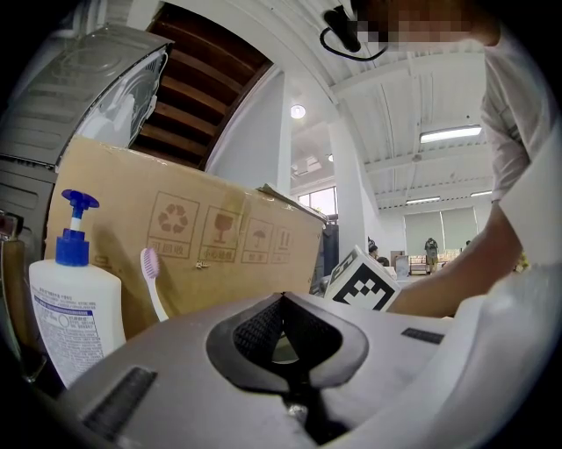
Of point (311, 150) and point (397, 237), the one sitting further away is point (397, 237).
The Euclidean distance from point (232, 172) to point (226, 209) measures 109.1 cm.
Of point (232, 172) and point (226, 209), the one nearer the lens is point (226, 209).
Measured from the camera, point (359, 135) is 192.1 cm away.
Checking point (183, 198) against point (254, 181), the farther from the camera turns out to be point (254, 181).
